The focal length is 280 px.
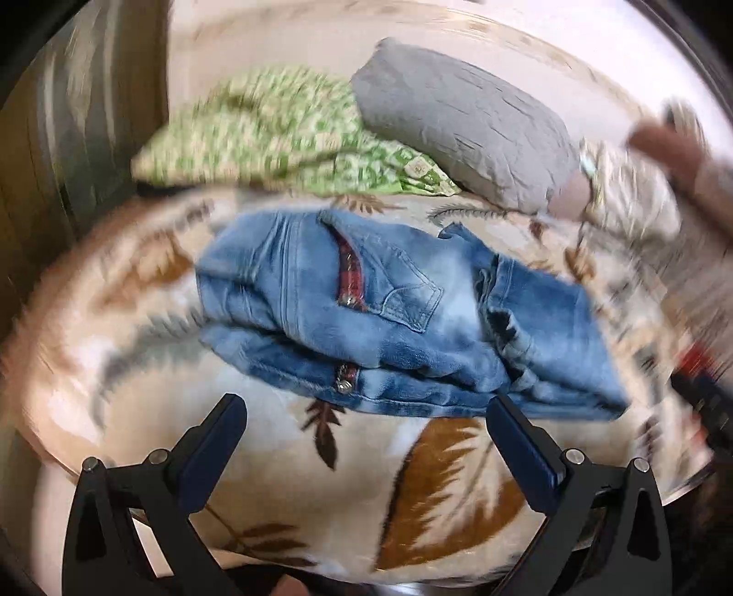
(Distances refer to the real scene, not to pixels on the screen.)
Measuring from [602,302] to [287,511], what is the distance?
0.51 m

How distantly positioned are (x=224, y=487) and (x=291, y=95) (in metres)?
0.71

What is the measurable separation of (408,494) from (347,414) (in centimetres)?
7.4

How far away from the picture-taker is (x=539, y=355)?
208mm

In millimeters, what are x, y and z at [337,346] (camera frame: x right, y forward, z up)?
(-18, 185, -21)

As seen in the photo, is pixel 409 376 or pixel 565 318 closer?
pixel 409 376

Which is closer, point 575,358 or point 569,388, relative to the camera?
point 569,388

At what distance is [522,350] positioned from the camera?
0.21 m

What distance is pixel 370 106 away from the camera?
0.50 meters

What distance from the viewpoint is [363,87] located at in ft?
1.67

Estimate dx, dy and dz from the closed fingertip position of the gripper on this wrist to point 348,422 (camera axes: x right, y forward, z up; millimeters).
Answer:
(-12, 61, -42)

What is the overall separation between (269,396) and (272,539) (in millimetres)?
106

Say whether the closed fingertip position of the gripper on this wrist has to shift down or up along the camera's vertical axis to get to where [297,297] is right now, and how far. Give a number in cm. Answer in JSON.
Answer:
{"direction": "up", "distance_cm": 4.8}

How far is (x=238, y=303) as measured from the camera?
0.19 metres

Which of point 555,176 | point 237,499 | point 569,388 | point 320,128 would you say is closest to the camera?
point 237,499

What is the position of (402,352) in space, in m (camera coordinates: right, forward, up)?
(0.026, 0.194, -0.026)

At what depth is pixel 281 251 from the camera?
0.727 feet

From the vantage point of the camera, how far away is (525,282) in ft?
0.89

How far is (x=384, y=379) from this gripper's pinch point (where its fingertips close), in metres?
0.07

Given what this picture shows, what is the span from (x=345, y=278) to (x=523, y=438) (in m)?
0.17

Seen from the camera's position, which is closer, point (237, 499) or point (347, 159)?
point (237, 499)

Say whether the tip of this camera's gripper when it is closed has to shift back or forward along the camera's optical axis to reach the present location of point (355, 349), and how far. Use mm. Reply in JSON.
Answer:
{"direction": "forward", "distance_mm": 56}

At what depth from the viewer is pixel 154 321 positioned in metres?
0.22

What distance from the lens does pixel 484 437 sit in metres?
0.19

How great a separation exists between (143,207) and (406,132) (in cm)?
57.6

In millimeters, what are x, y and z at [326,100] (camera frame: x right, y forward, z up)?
(-84, 481, 471)

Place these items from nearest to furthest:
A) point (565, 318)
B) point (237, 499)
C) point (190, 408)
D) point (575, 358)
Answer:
point (237, 499)
point (190, 408)
point (575, 358)
point (565, 318)
